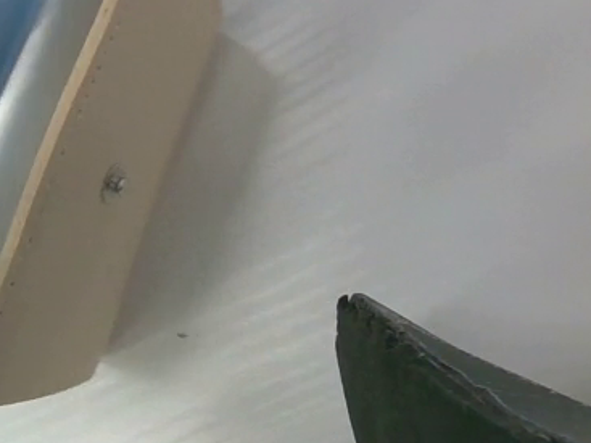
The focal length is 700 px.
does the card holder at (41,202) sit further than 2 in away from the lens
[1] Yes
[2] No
[1]

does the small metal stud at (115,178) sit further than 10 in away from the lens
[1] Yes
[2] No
[2]

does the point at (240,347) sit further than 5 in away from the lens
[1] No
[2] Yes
[2]

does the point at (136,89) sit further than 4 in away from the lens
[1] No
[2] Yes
[2]

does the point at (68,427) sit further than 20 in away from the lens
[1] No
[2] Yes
[1]

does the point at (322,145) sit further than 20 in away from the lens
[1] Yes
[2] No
[2]

